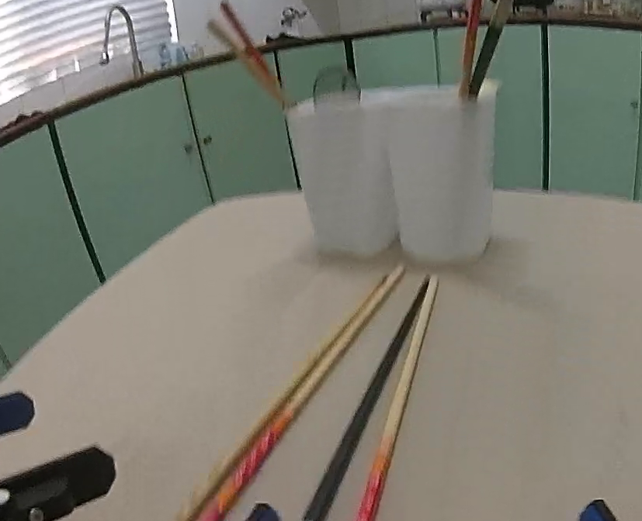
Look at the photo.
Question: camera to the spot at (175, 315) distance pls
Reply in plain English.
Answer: Depth: 1.2 ft.

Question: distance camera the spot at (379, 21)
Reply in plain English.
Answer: I'd estimate 8.2 ft.

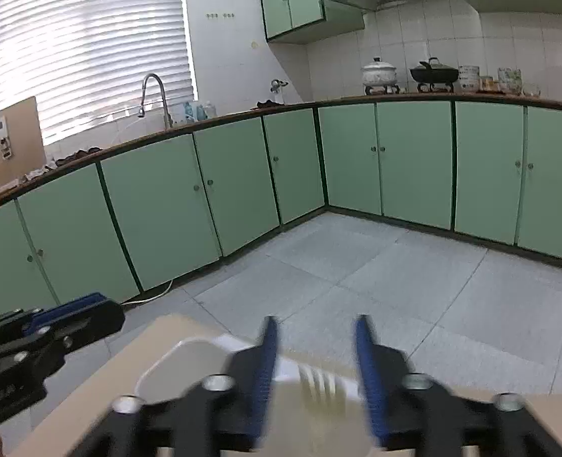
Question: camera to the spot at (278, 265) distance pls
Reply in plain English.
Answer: Depth: 5.1 ft.

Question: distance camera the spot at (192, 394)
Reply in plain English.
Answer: I'd estimate 0.2 ft.

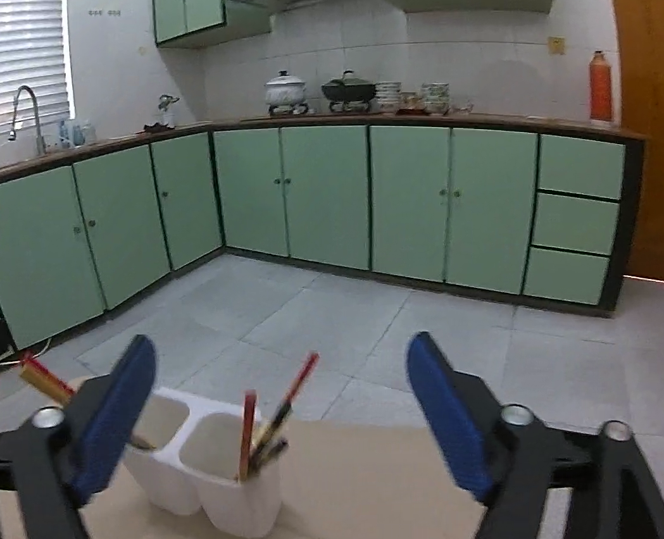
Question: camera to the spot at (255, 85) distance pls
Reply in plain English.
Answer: Depth: 7.6 ft.

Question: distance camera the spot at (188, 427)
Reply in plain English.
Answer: I'd estimate 0.9 ft.

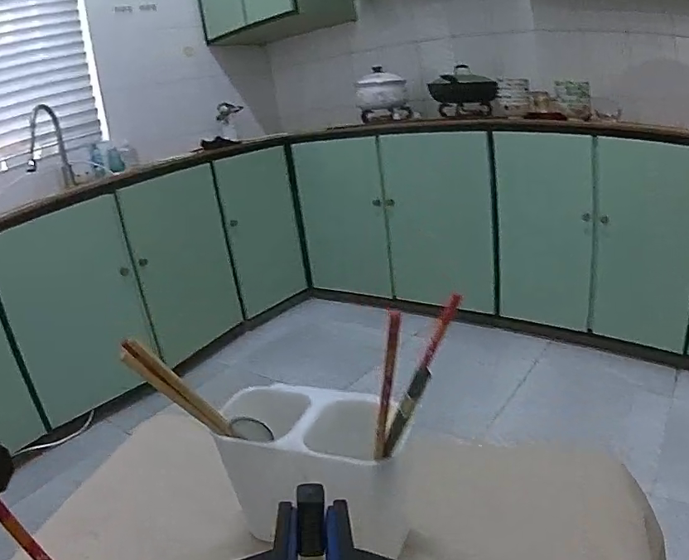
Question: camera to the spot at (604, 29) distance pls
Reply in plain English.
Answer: Depth: 5.5 ft.

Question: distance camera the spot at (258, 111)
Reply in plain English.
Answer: I'd estimate 8.9 ft.

